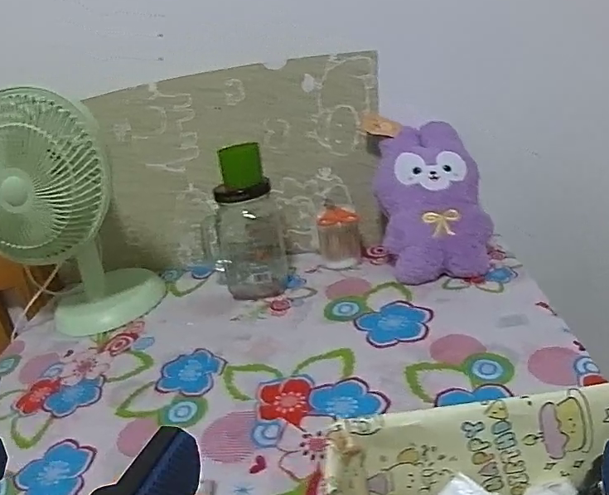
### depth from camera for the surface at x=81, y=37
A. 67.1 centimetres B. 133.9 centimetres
A. 67.1 centimetres

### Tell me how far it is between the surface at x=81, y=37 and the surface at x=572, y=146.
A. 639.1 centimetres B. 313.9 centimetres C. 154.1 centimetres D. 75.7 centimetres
D. 75.7 centimetres

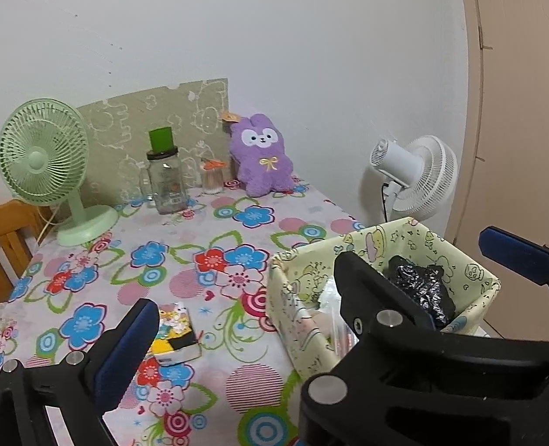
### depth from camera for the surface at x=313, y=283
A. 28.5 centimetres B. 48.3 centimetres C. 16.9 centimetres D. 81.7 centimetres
A. 28.5 centimetres

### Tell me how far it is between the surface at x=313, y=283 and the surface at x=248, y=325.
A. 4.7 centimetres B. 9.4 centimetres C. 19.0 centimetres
B. 9.4 centimetres

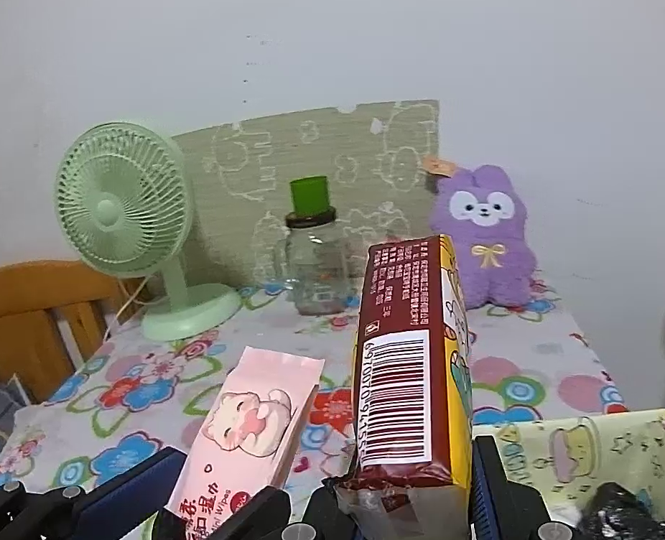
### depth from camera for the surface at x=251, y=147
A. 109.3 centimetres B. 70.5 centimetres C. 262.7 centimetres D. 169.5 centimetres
B. 70.5 centimetres

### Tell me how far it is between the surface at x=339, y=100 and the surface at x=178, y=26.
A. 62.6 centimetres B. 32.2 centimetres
B. 32.2 centimetres

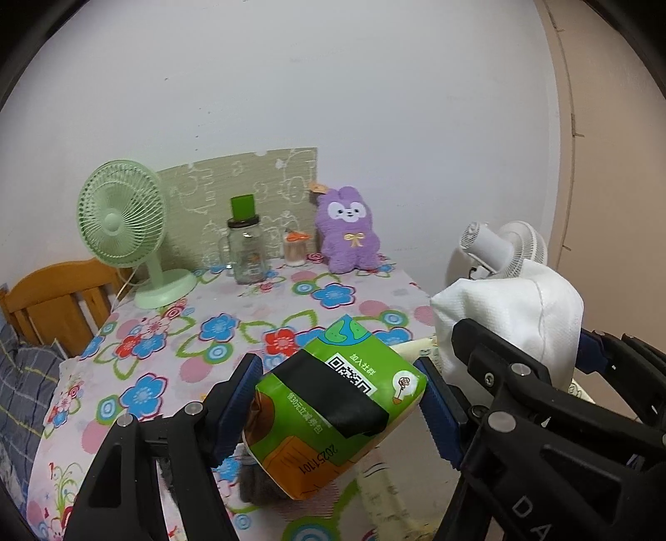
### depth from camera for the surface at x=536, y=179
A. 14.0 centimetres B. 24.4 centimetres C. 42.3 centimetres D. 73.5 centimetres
D. 73.5 centimetres

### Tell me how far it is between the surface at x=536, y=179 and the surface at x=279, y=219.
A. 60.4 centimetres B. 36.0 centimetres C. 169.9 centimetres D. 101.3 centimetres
D. 101.3 centimetres

